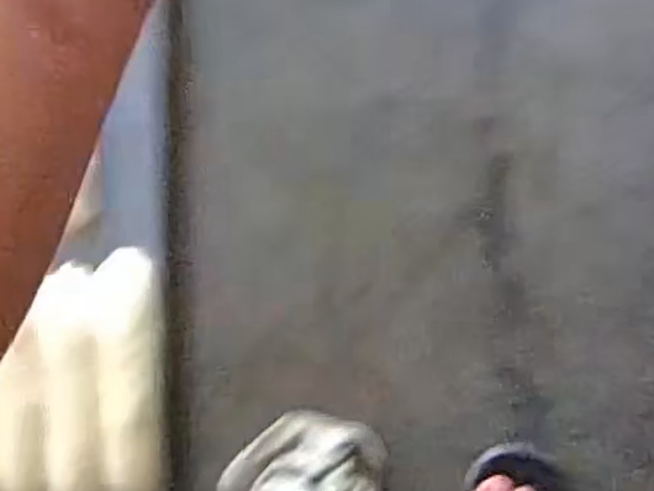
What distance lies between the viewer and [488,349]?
2.145ft

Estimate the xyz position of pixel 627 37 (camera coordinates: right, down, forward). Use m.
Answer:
(0.240, -0.165, 0.609)

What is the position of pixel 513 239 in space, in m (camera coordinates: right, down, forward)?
(0.160, -0.004, 0.652)

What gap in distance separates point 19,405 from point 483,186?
0.429 meters

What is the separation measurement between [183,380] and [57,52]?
0.498 m

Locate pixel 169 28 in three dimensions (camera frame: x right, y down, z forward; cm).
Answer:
(-12.0, -16.5, 59.9)

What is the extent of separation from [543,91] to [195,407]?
394mm

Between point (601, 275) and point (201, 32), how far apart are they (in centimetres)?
37.9

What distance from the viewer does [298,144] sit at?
25.13 inches

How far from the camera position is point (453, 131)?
0.644 metres

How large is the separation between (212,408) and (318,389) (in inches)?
3.61

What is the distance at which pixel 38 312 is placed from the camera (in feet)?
2.106

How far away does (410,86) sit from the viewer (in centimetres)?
63.7

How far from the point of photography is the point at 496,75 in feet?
2.073

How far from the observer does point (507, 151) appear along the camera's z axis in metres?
0.644

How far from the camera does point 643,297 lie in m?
0.627

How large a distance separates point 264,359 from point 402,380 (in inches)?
4.74

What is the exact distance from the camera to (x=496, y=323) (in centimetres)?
65.4
